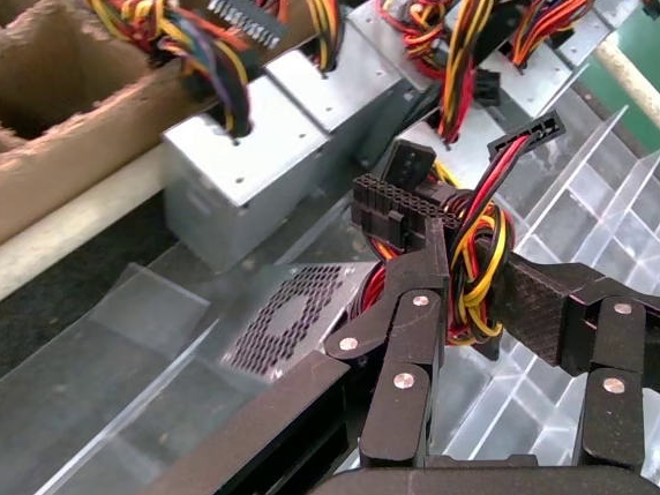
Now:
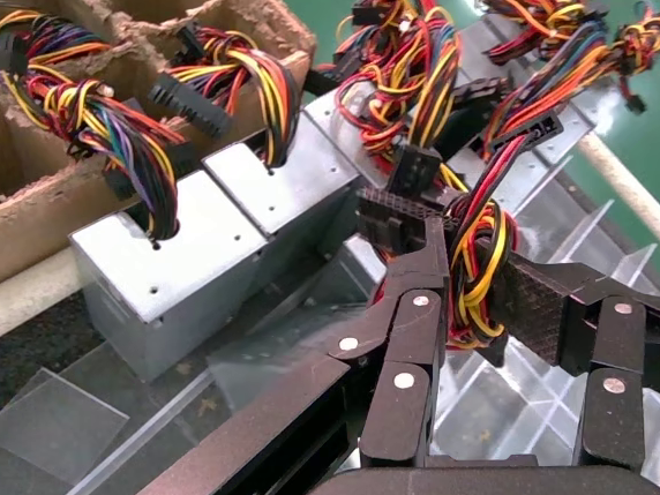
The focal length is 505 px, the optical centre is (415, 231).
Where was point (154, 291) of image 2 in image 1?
[239, 181]
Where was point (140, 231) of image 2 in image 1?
[220, 129]
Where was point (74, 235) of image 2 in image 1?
[166, 134]
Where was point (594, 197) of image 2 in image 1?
[609, 104]
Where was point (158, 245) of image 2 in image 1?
[237, 141]
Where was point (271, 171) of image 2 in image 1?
[325, 75]
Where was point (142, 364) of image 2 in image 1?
[223, 252]
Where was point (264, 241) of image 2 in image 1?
[325, 139]
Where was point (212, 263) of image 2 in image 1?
[284, 157]
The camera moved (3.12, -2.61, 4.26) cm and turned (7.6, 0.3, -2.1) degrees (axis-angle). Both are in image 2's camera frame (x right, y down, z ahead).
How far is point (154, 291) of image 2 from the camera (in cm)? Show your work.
In image 1: (239, 181)
Lens distortion: small
With the camera's turn undone = (239, 181) rotated by (-7.6, -0.3, 2.1) degrees = (238, 242)
Disparity in x = 238 - 154 = 84 px
Pixels from centre = 238 - 415 = -177 px
Depth = (focal length * move right - pixels from centre * move ahead) / disparity = (505 * 3.12 - (-177) * 4.26) / 84 = (1575.6 - (-754.02)) / 84 = 2329.62 / 84 = 27.7 cm
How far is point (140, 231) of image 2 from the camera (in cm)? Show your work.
In image 1: (220, 129)
Lens distortion: small
With the camera's turn undone = (220, 129) rotated by (-7.6, -0.3, 2.1) degrees = (223, 190)
Disparity in x = 223 - 140 = 83 px
Pixels from centre = 223 - 415 = -192 px
Depth = (focal length * move right - pixels from centre * move ahead) / disparity = (505 * 3.12 - (-192) * 4.26) / 83 = (1575.6 - (-817.92)) / 83 = 2393.52 / 83 = 28.8 cm
